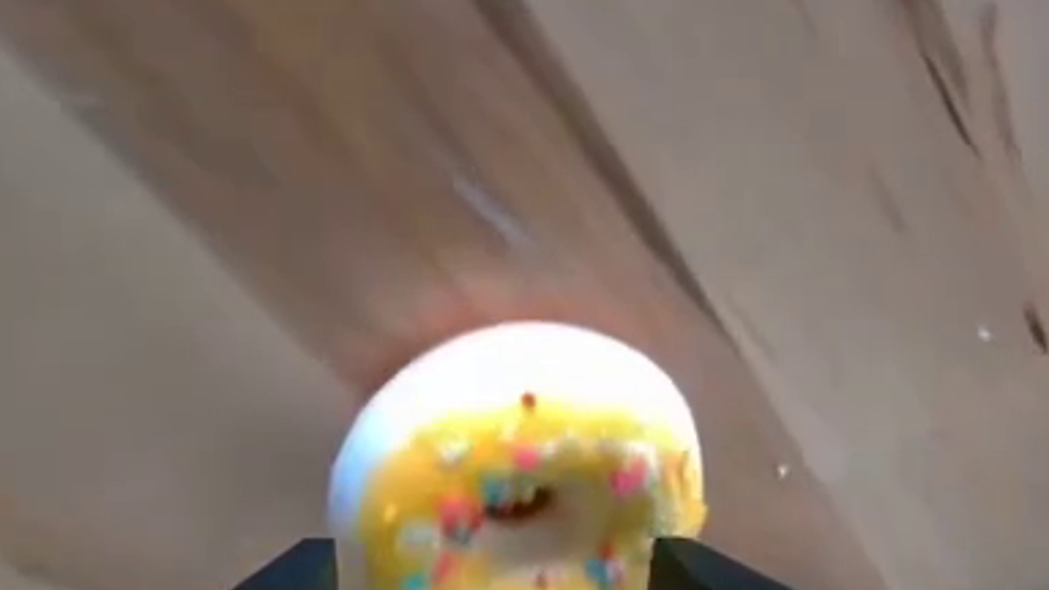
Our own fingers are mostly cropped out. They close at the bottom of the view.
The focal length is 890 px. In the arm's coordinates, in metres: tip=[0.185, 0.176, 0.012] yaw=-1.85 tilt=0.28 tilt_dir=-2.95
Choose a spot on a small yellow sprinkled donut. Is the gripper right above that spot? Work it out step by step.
Small yellow sprinkled donut: pixel (514, 473)
Going straight down, the gripper lands at: (492, 510)
Gap right in the picture ≈ 0.002 m
Gap up in the picture ≈ 0.007 m
Picture right, in the arm's axes = (cos(yaw), sin(yaw)) = (cos(-1.85), sin(-1.85)) = (-0.276, -0.961)
Picture up, in the arm's axes = (-sin(yaw), cos(yaw)) = (0.961, -0.276)
Move = gap right * picture right + gap up * picture up = 0.002 * (-0.276, -0.961) + 0.007 * (0.961, -0.276) = (0.006, -0.004) m
Goal = tip + move = (0.185, 0.176) + (0.006, -0.004) = (0.191, 0.172) m
Length of the move = sqrt(0.006^2 + (-0.004)^2) = 0.007 m
Lined up (within 0.02 m)? 0.007 < 0.02, so yes
